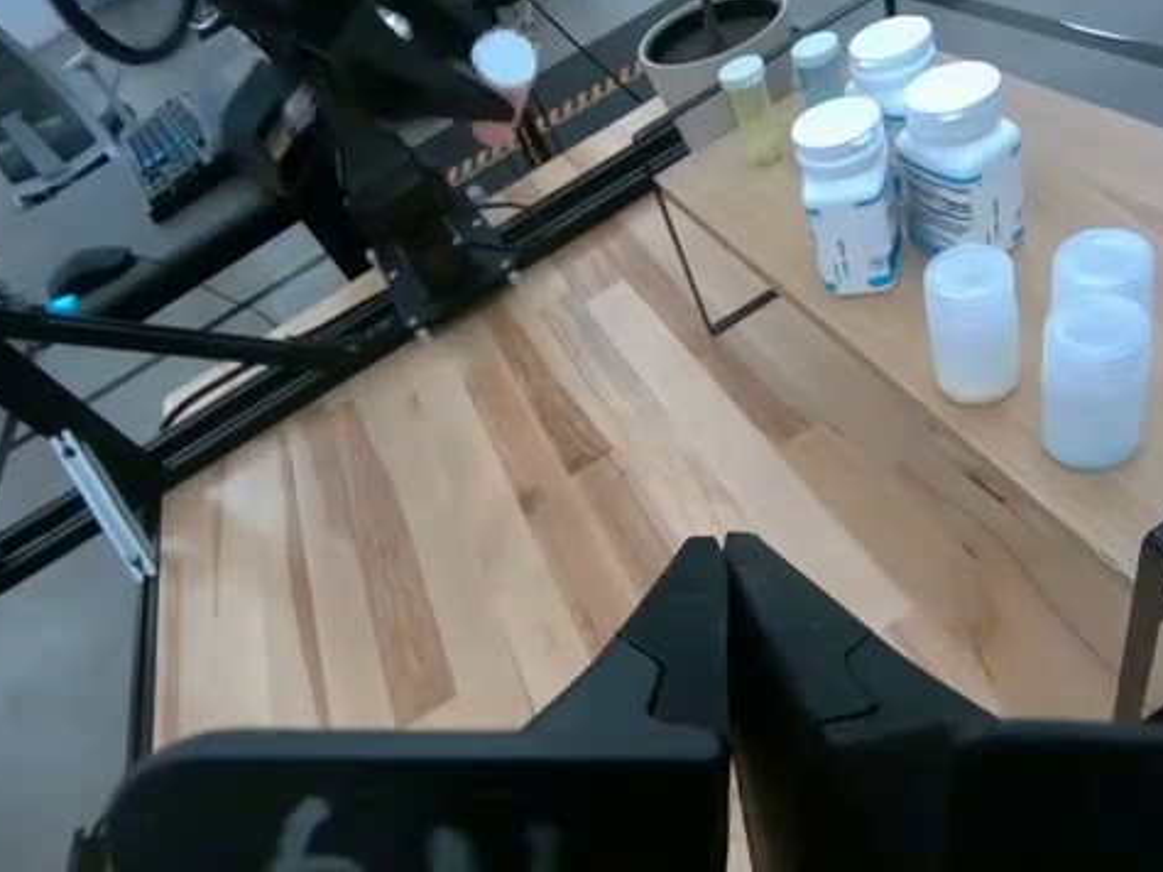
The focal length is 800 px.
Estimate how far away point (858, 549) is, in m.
0.478
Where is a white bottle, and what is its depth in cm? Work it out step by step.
Location: (958, 145)
Edge pixels: (901, 163), (1020, 154)
Size in pixels = sqrt((1020 - 901)^2 + (163 - 154)^2) = 119 px
Real size: about 5.0 cm
Depth = focal length * real size / size in pixels = 800 * 5.0 / 119 = 33.6 cm
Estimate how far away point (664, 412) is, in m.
0.611
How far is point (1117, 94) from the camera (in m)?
2.099
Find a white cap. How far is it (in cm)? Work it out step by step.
Location: (953, 96)
Edge pixels: (907, 101), (1000, 101)
Size in pixels = 1000 - 907 = 93 px
Real size: about 3.8 cm
Depth = focal length * real size / size in pixels = 800 * 3.8 / 93 = 32.7 cm
